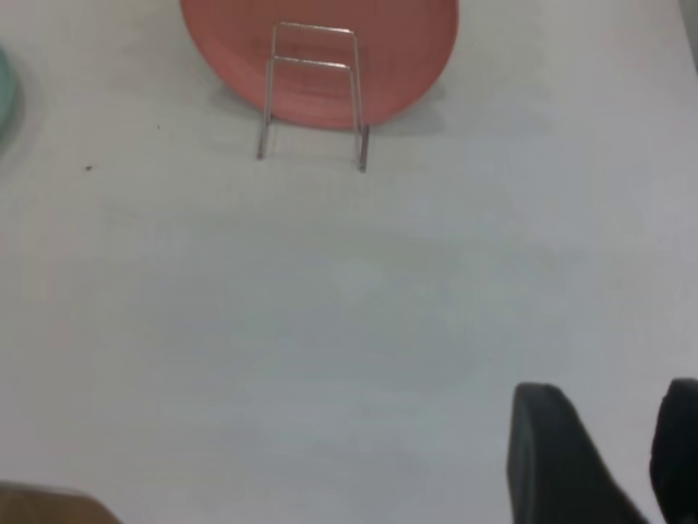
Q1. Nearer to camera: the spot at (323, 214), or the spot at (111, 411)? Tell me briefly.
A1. The spot at (111, 411), by the look of it.

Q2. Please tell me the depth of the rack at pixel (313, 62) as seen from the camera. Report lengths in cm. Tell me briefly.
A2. Close to 53.6 centimeters.

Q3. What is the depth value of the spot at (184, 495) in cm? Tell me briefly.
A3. 40.6 centimeters from the camera.

